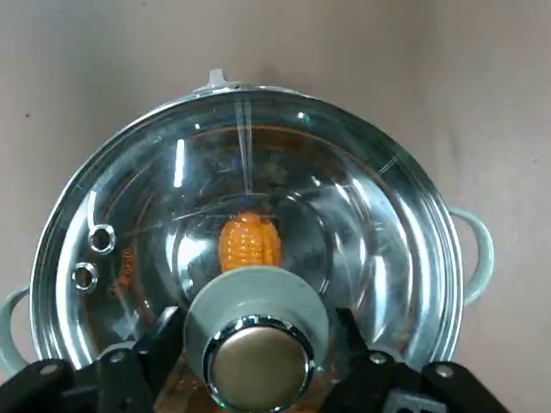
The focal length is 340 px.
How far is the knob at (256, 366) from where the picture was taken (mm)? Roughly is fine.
Approx. 122 millimeters
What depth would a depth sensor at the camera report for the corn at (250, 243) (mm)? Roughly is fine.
Approx. 232 millimeters
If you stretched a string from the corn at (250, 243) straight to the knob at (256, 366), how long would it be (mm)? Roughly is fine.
Approx. 116 millimeters
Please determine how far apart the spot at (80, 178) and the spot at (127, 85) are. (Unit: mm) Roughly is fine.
Approx. 154 millimeters
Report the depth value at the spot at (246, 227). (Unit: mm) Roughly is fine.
Approx. 233 millimeters
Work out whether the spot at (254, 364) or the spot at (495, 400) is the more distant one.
The spot at (254, 364)
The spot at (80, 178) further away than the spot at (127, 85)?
No
